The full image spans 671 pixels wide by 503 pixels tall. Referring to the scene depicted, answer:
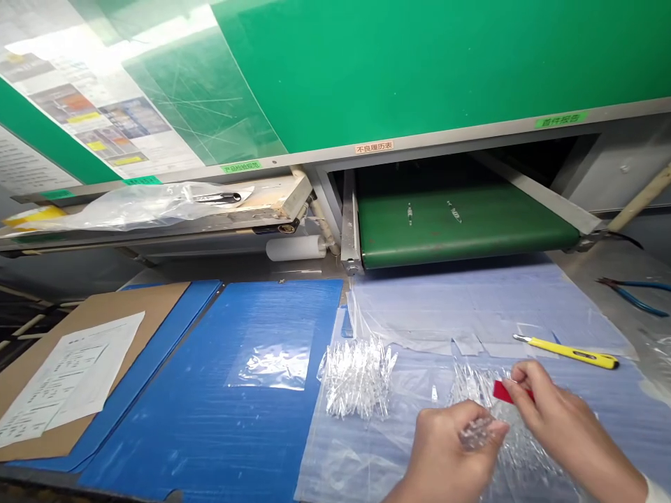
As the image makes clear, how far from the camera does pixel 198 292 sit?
715 mm

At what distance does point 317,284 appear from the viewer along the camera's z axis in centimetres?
60.4

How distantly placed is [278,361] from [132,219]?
44.3 cm

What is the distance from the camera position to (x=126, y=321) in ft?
2.19

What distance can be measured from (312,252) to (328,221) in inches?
5.26

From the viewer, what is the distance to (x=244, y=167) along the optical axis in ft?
1.55

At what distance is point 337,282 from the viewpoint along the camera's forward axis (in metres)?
0.60

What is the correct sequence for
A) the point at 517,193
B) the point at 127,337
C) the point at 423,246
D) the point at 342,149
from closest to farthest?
the point at 342,149 → the point at 423,246 → the point at 517,193 → the point at 127,337

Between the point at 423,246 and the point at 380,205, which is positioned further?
the point at 380,205

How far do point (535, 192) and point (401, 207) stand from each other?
307mm

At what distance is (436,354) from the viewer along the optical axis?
387mm

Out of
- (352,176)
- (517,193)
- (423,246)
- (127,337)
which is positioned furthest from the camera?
(352,176)

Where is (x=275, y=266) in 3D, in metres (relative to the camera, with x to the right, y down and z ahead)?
(-0.189, 0.065, 0.729)

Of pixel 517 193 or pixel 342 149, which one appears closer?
pixel 342 149

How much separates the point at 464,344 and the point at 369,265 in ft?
0.87

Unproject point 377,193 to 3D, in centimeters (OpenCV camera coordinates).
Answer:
(13.3, -23.8, 67.7)

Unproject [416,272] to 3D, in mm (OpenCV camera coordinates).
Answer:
(213, 71, 554)

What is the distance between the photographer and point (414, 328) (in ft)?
1.42

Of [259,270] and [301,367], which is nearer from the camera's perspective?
[301,367]

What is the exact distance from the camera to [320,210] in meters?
0.57

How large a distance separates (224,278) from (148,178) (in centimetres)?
40.0

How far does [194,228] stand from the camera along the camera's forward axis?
0.45 metres

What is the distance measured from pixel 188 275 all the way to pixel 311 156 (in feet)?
2.32
